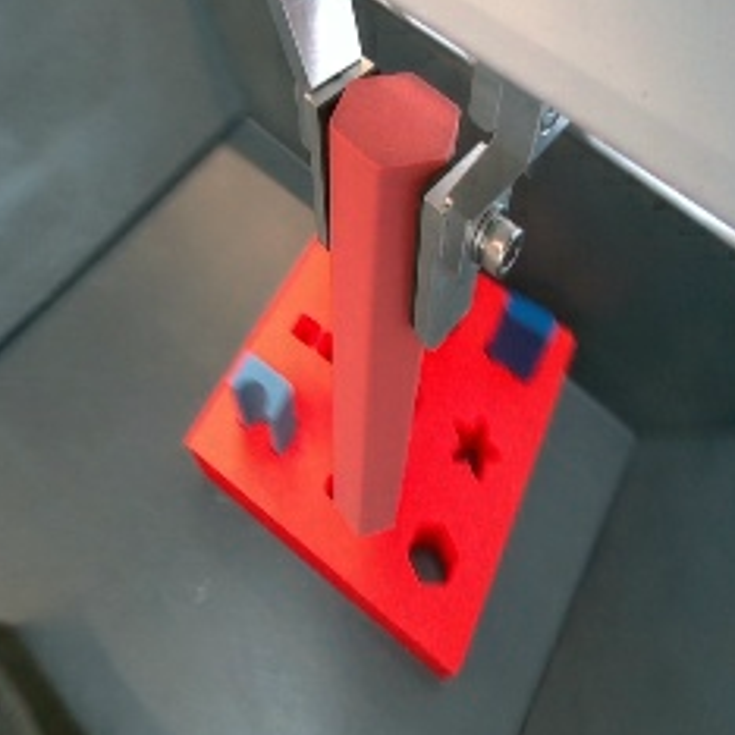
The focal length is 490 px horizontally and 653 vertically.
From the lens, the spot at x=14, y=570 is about 378 mm away.
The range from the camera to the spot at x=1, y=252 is 441 mm.
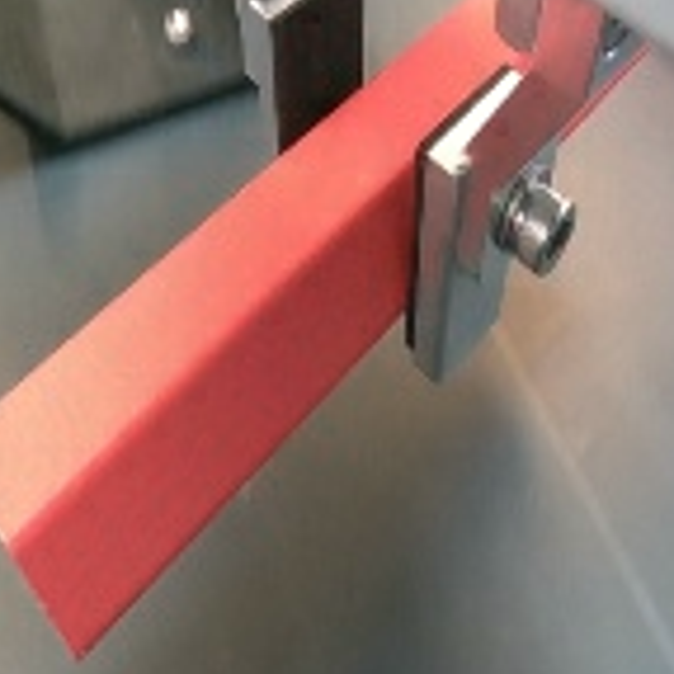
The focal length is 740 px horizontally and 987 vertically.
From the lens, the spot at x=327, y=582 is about 167 mm away.
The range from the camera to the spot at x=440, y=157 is 126 mm.
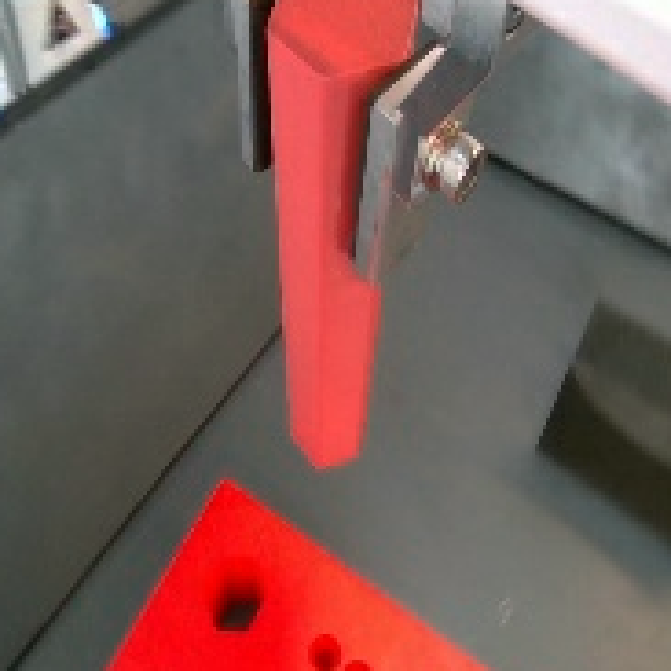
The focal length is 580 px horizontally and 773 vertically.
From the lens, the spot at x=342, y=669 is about 316 mm away.
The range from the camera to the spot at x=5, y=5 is 492 mm.
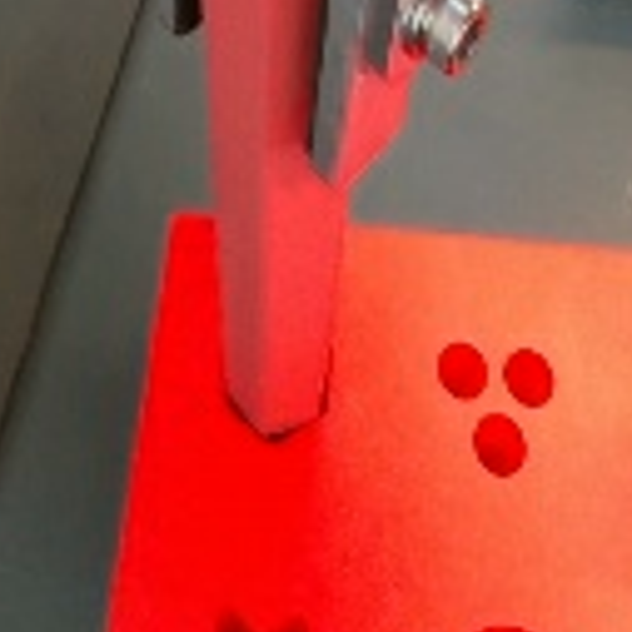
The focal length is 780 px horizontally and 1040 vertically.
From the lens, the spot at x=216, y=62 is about 143 mm away.
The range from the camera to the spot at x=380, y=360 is 250 mm.
